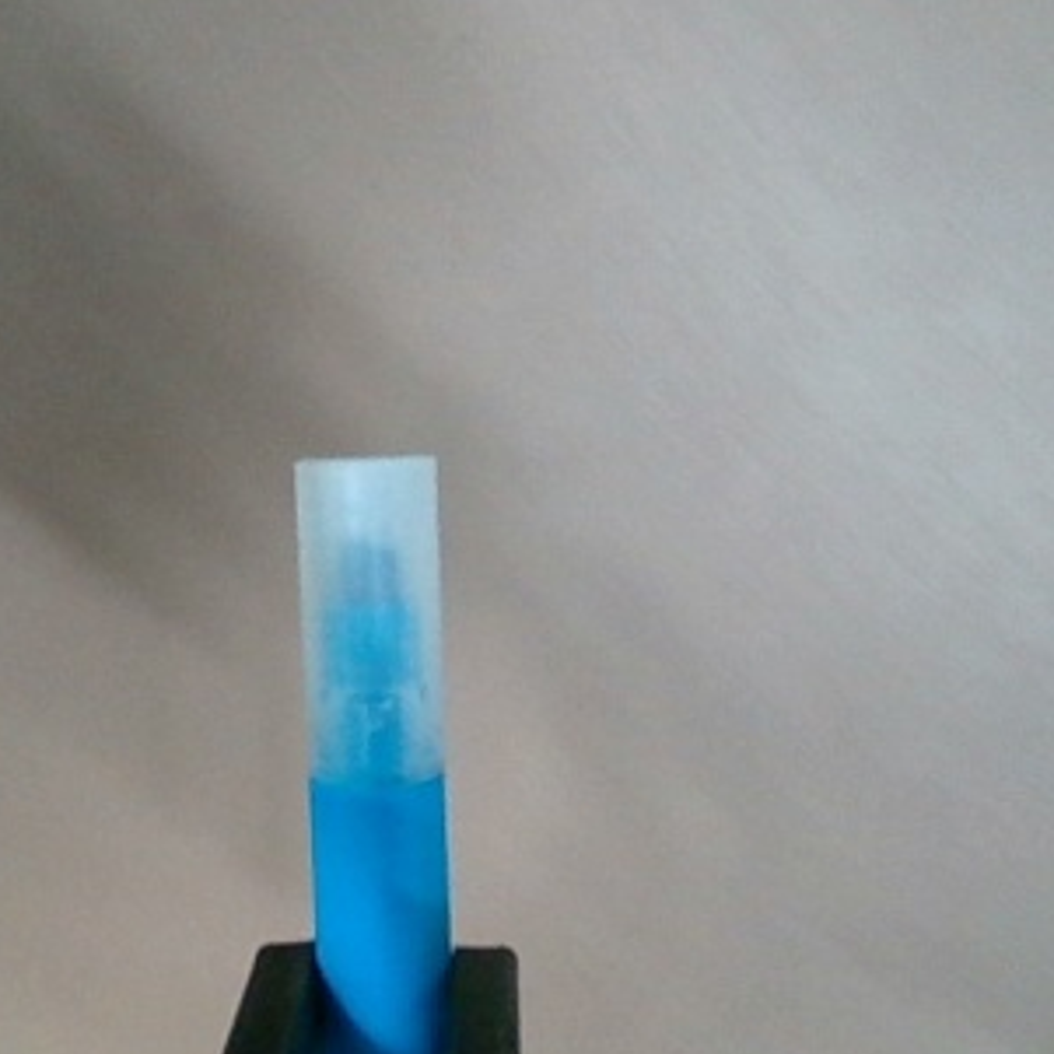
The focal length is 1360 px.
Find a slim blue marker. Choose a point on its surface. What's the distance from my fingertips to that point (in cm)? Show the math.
Where the fingertips would meet: pixel (384, 1020), depth ~ 16.4 cm
Slim blue marker: pixel (362, 505), depth ~ 14.1 cm
Ahead = object depth - fingertip depth = 14.1 - 16.4 = -2.3 cm
Right of the fingertips ~ -0.1 cm
Down from the fingertips ~ -6.2 cm
Straight-line distance = sqrt(ahead**2 + right**2 + down**2) = sqrt((-2.3)**2 + (-0.1)**2 + (-6.2)**2) = 6.6 cm
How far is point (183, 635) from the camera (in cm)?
26.5
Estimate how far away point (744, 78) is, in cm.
23.4
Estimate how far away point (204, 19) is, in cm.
23.0
